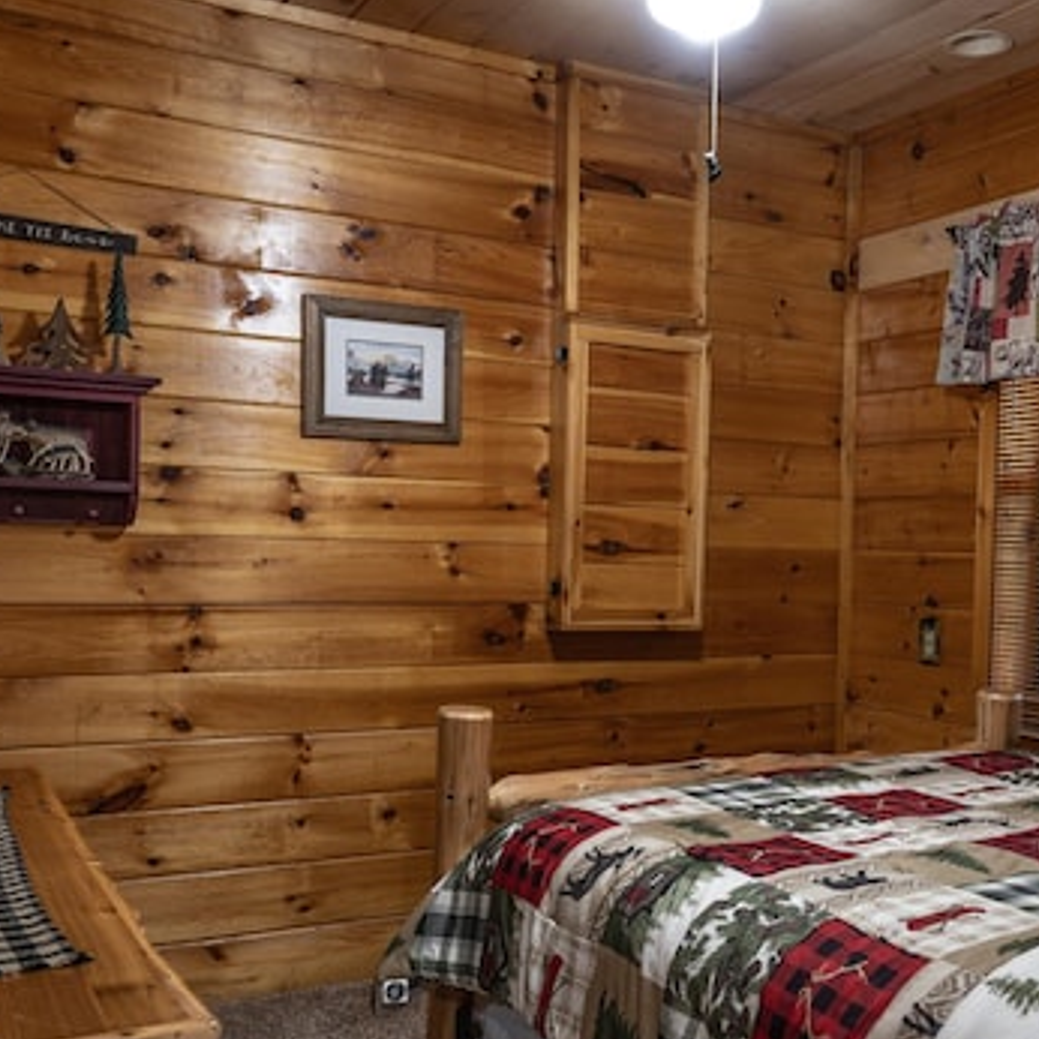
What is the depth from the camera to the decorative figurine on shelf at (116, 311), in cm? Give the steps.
Opposite edges: (117, 252), (116, 372)
True span parallel to the image plane ≈ 29.5 cm
Span in pixels = √((117 - 116)² + (372 - 252)²) = 120 px
Focal length ≈ 1200 px
Depth = focal length · true span / span in pixels = 1200 · 29.5 / 120 = 295.0 cm
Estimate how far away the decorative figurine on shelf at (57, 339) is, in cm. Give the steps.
Opposite edges: (60, 299), (60, 370)
True span parallel to the image plane ≈ 17.0 cm
Span in pixels = 370 - 299 = 71 px
Depth = focal length · true span / span in pixels = 1200 · 17.0 / 71 = 287.3 cm
